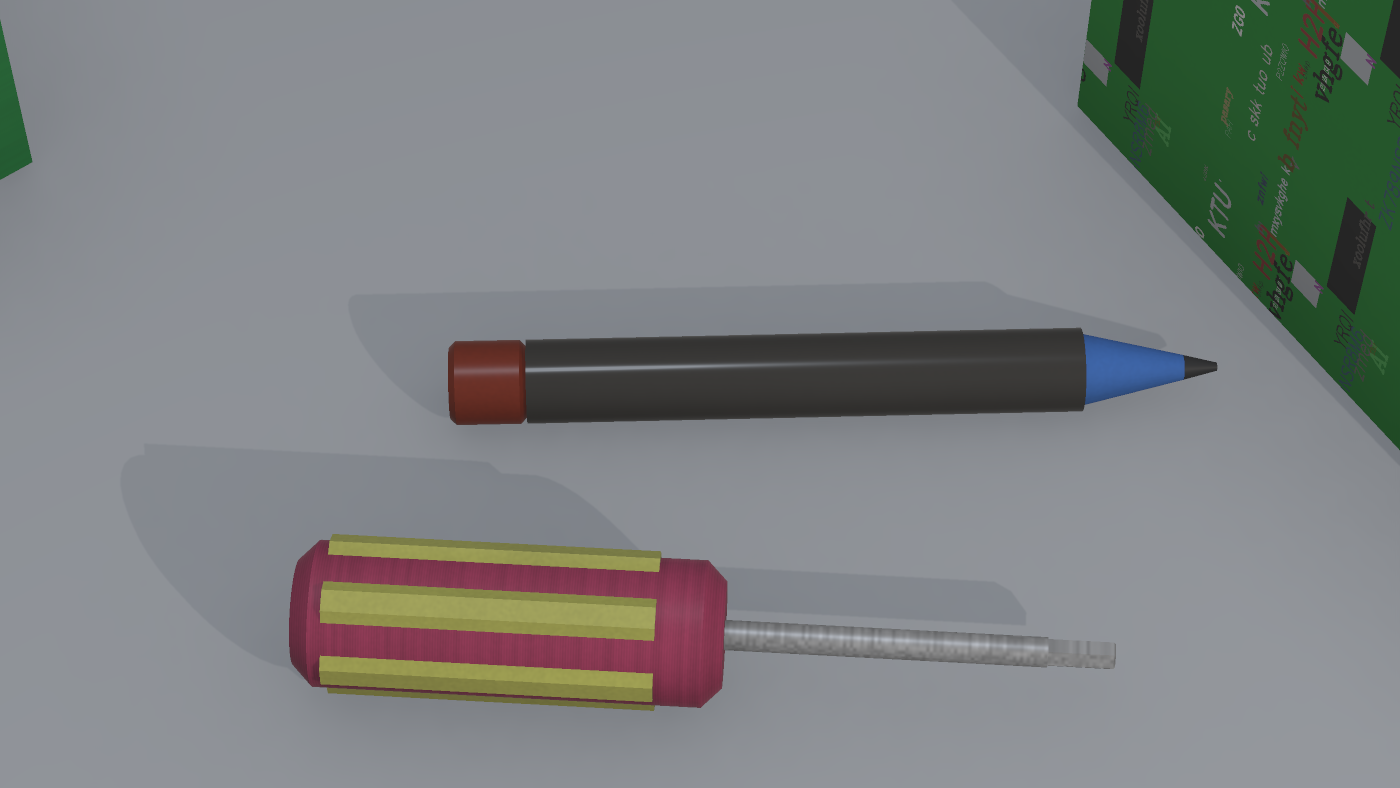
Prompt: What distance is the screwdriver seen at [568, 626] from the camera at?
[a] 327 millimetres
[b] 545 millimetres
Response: b

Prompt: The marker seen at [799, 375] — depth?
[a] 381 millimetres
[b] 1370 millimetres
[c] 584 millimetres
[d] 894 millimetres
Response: c

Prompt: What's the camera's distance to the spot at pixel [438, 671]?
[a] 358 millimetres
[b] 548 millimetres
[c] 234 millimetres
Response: b

